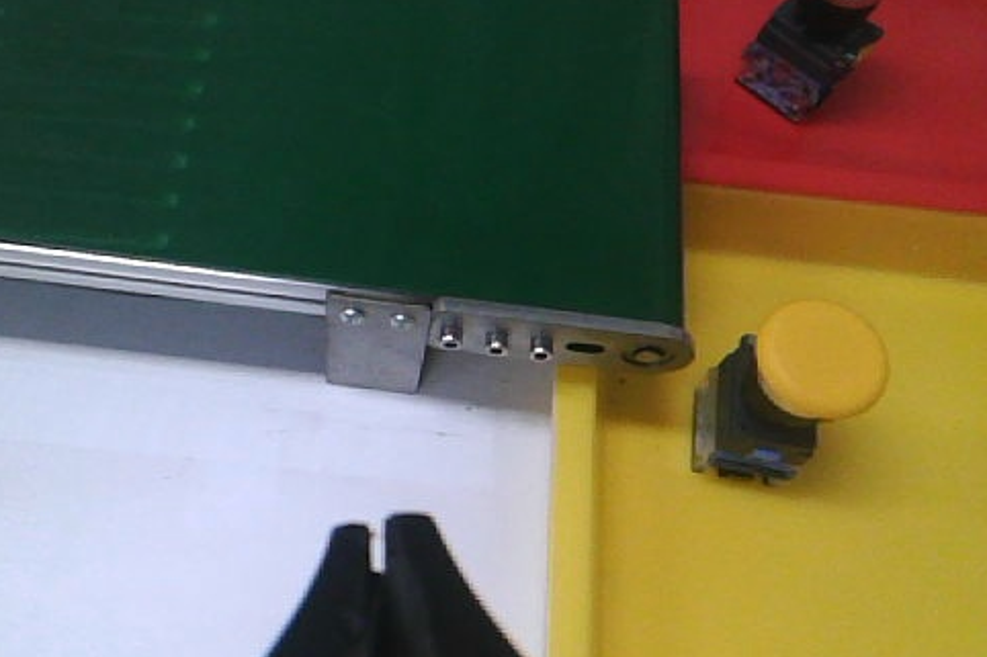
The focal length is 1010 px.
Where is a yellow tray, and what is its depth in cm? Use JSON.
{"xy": [805, 653], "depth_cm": 33.1}
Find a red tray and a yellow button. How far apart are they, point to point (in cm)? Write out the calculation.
Red tray: pixel (928, 127), depth ~ 42.8 cm
Yellow button: pixel (824, 369), depth ~ 29.5 cm
Offset in the image plane ~ 14.0 cm
Depth offset = 42.8 - 29.5 = 13.3 cm
Distance = sqrt(offset in the image plane**2 + depth offset**2) = sqrt(14.0**2 + 13.3**2) = 19.3 cm
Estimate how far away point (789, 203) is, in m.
0.38
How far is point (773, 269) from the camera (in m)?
0.40
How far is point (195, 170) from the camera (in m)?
0.33
